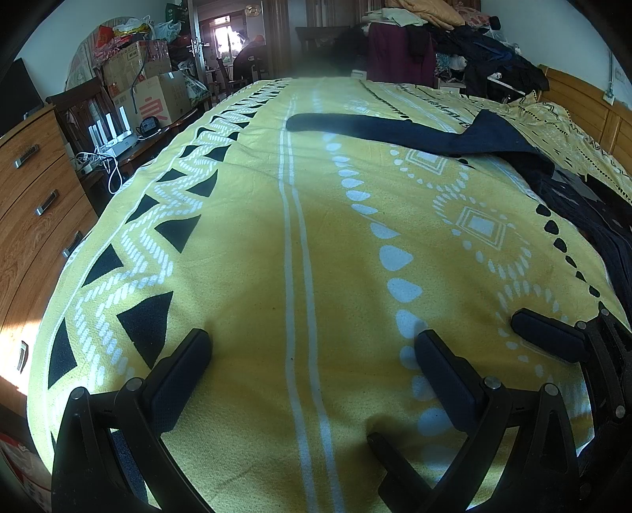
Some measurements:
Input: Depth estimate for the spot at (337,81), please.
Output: about 83.7 cm
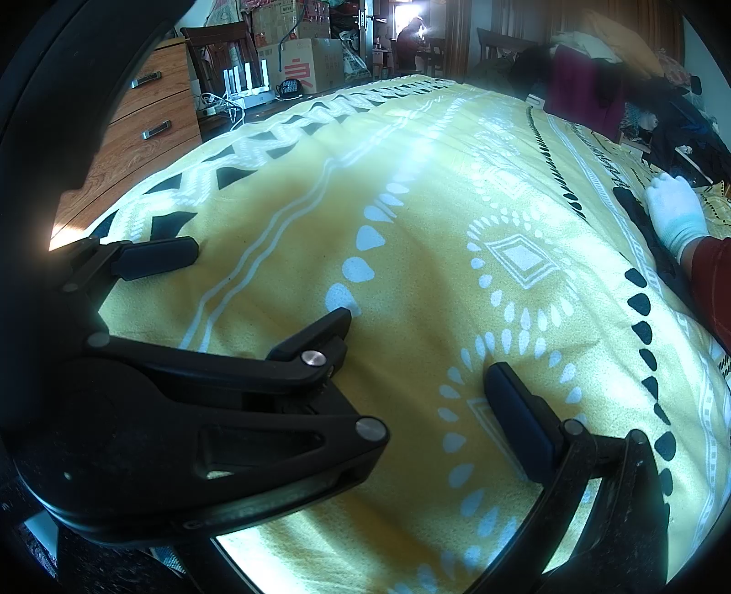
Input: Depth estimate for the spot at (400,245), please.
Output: about 19.9 cm
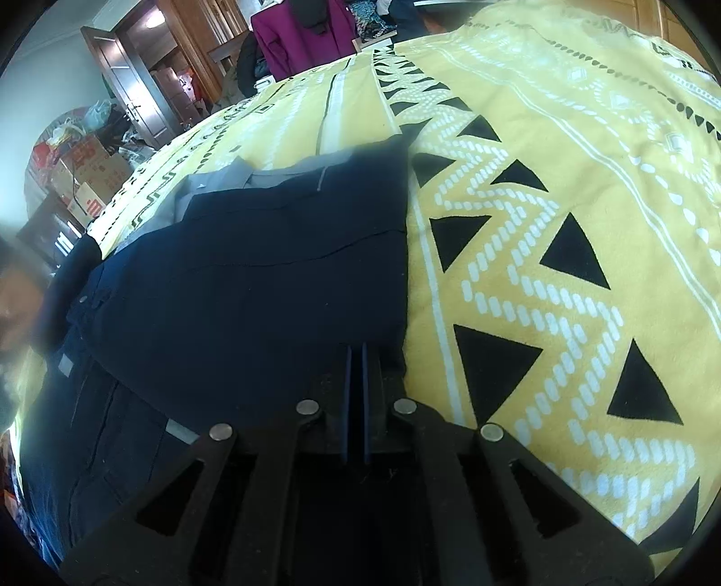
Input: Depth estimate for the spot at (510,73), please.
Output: about 25.6 cm
